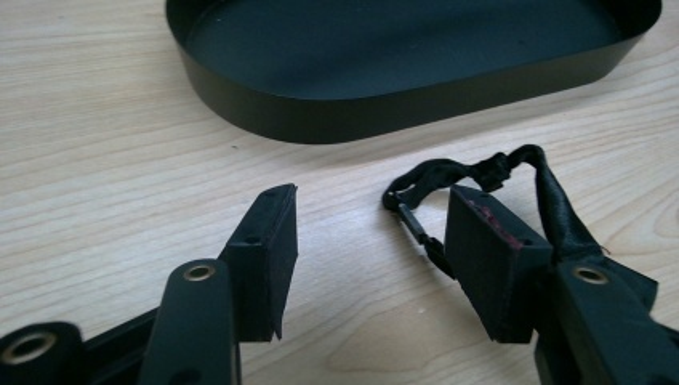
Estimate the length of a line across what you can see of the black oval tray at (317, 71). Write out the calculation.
True size: about 23.7 cm
Edge pixels: (188, 71), (609, 71)
Size in the image = 609 - 188 = 421 px
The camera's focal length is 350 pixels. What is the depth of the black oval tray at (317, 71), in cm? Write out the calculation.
Depth = focal length * true size / size in the image = 350 * 23.7 / 421 = 19.7 cm
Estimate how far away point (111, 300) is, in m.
0.127
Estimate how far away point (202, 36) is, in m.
0.206
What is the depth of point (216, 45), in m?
0.203
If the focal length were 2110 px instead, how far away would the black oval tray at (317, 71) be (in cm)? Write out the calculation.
Depth = focal length * true size / size in the image = 2110 * 23.7 / 421 = 118.8 cm
